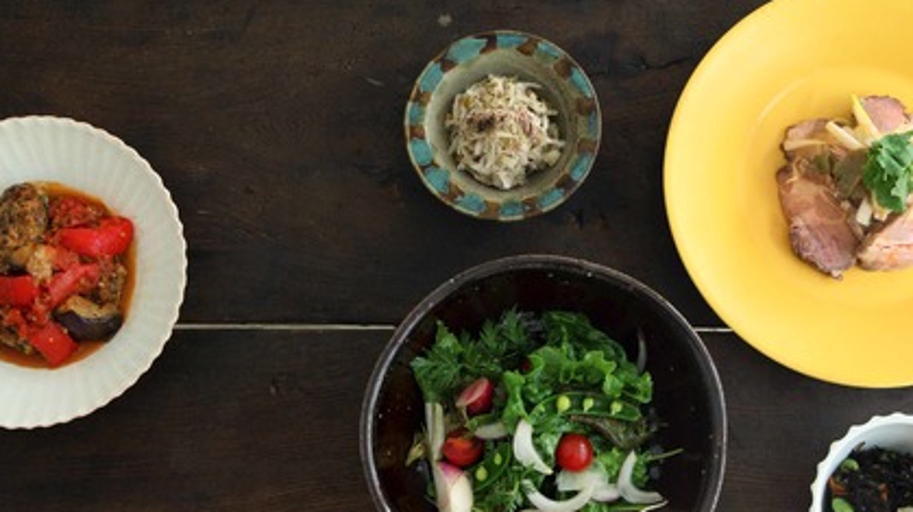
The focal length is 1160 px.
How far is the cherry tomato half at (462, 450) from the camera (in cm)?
69.9
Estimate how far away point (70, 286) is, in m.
0.730
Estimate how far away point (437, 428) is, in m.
0.711
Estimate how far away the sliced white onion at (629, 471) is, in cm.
70.3
